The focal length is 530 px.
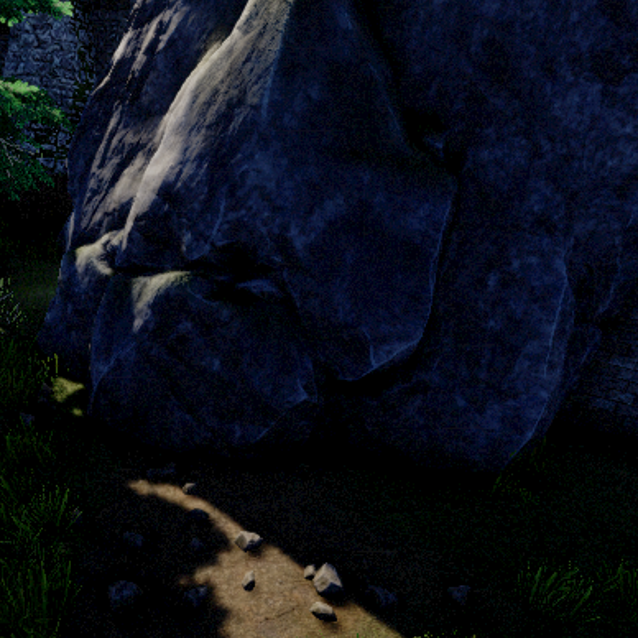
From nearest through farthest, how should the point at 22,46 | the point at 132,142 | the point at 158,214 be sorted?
1. the point at 158,214
2. the point at 132,142
3. the point at 22,46

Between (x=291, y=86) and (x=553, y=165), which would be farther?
(x=553, y=165)

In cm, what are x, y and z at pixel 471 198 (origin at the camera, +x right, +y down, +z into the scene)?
(188, -152, 743)

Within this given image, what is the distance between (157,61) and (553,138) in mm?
5995

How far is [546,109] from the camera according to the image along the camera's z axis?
7.43m

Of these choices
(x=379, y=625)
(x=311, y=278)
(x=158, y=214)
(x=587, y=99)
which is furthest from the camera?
(x=587, y=99)

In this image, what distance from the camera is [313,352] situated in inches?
264

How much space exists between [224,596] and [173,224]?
15.0ft

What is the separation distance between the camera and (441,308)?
738cm

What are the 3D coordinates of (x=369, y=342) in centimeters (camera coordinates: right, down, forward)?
(56, 32, 667)

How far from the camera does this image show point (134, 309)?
6979 millimetres

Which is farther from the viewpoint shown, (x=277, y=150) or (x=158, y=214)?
(x=158, y=214)

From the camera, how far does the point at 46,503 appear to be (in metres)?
5.39

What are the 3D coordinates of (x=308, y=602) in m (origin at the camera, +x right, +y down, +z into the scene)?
(-0.12, 2.68, 4.75)

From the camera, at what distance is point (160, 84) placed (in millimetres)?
8572

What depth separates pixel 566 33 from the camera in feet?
24.5

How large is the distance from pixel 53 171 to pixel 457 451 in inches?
871

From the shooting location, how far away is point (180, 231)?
22.3ft

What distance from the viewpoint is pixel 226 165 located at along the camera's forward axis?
6.64 m

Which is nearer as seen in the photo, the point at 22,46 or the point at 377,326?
the point at 377,326

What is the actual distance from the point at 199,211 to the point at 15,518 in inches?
164

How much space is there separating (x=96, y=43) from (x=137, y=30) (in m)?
18.2

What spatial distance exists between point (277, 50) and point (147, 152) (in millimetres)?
2799
